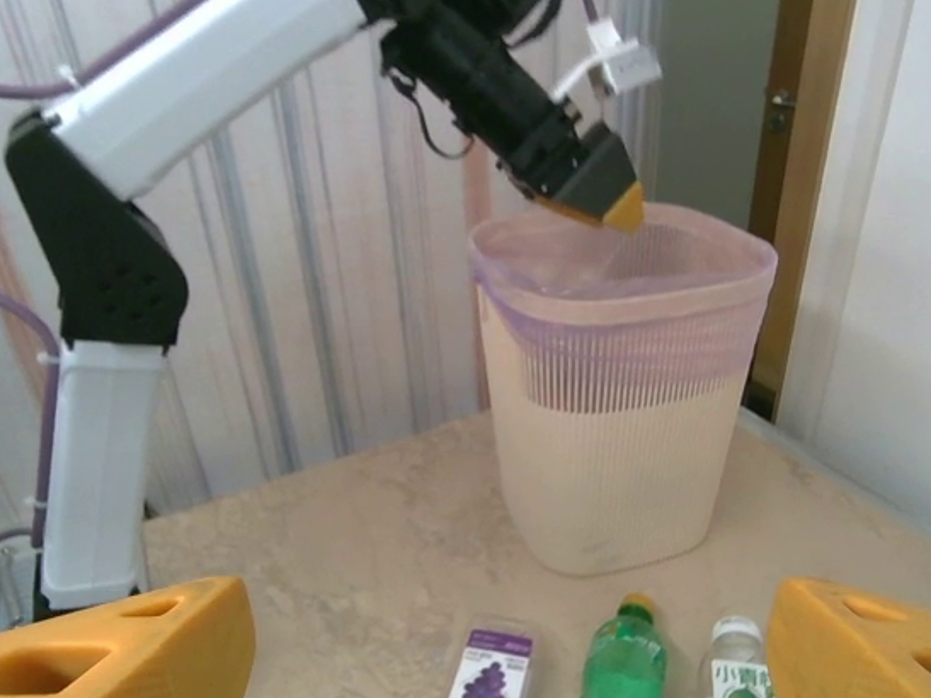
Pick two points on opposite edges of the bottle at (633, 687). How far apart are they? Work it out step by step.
Physical span ≈ 5.8 cm
Edge pixels: (583, 681), (661, 691)
Span in the image = √((661 − 583)² + (691 − 681)²) = 79 px
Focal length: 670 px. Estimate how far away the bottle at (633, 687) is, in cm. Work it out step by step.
Distance = focal length × physical span / span in the image = 670 × 5.8 / 79 = 49.2 cm
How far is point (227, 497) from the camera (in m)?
0.78
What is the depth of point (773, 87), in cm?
209.0
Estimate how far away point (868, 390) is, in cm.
81.9
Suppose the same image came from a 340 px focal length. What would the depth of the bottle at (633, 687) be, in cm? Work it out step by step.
Distance = focal length × physical span / span in the image = 340 × 5.8 / 79 = 25.0 cm
